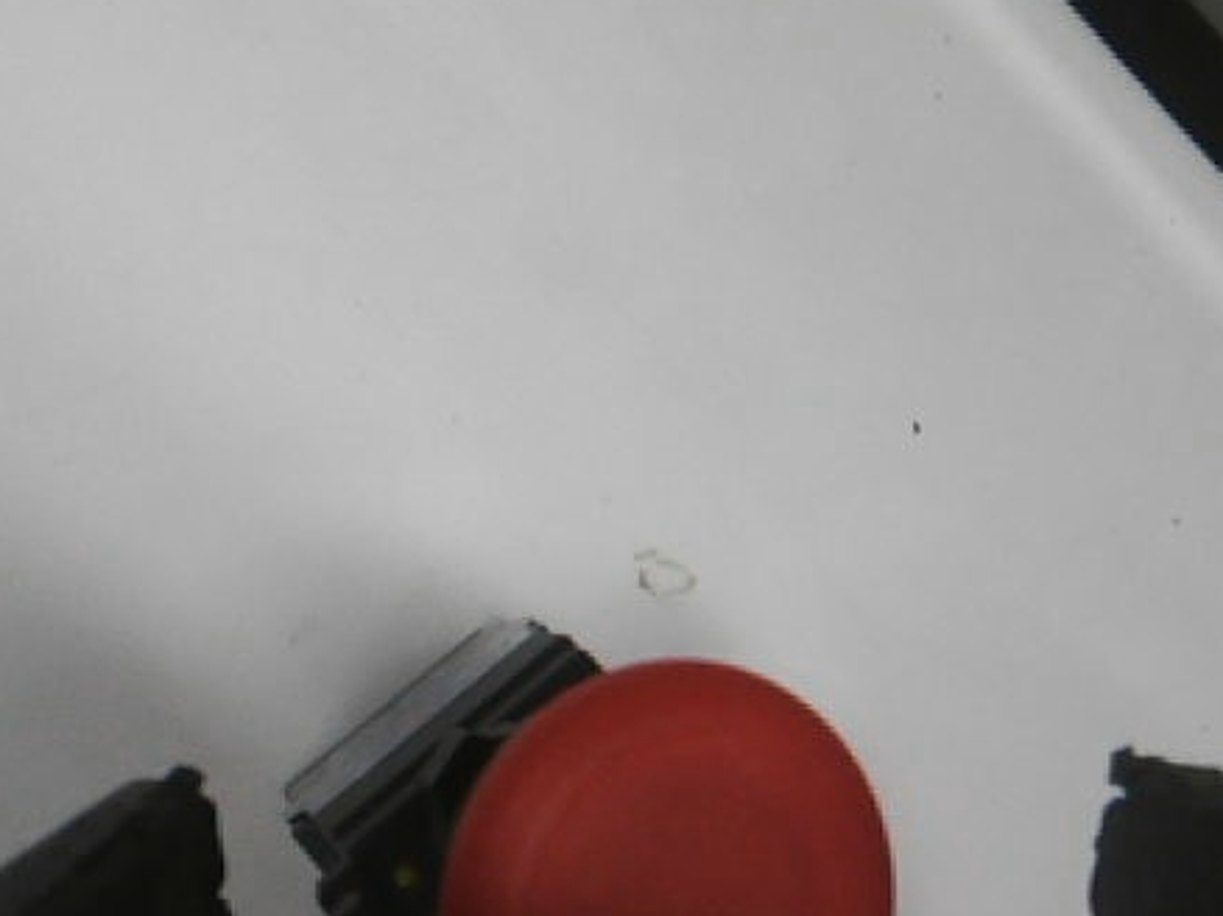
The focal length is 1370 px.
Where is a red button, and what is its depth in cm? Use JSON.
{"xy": [665, 914], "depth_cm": 10.8}
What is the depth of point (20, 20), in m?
0.164
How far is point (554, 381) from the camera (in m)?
0.187
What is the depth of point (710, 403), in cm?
19.6
